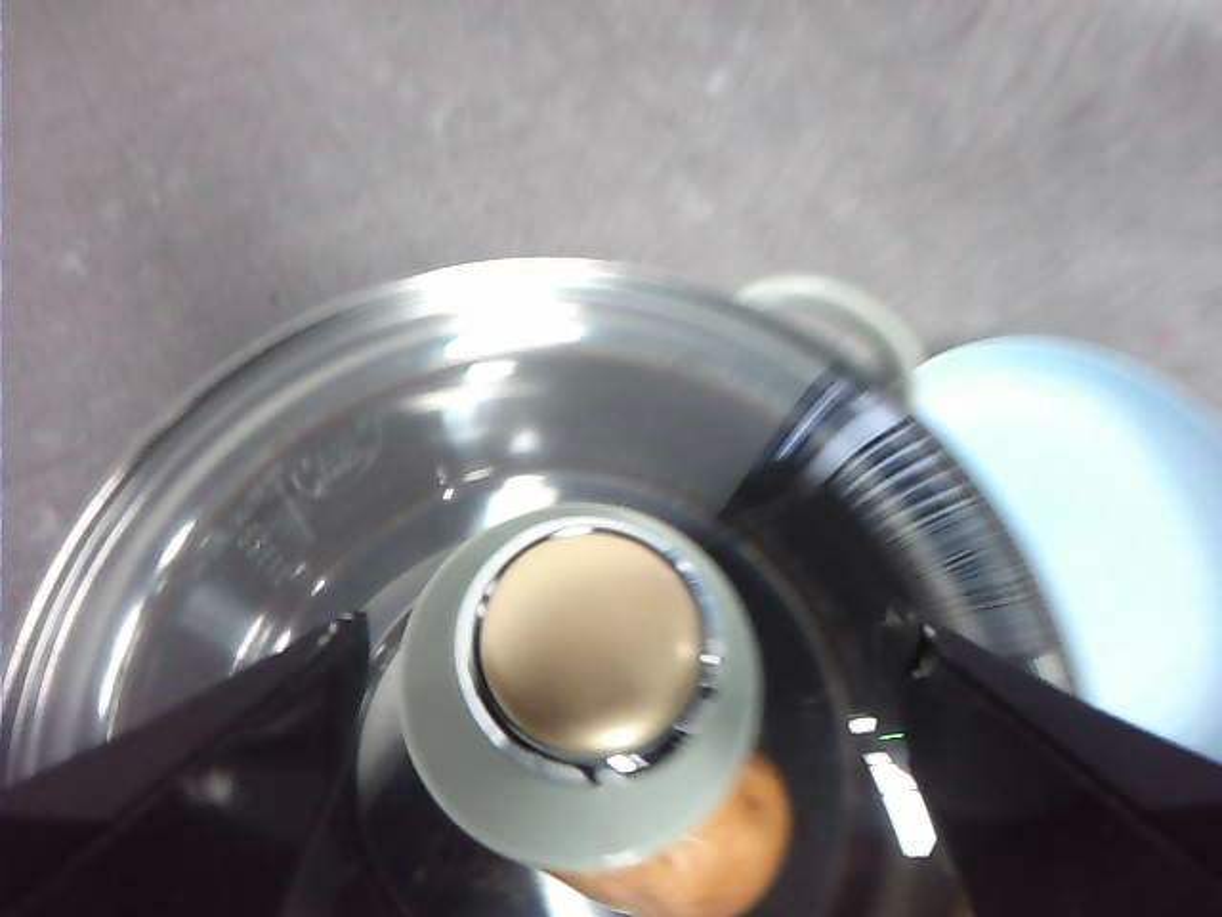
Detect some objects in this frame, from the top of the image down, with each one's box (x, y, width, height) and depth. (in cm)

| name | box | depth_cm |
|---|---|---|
| glass pot lid | [4, 260, 825, 521] | 23.8 |
| light blue plate | [913, 336, 309, 426] | 39.8 |

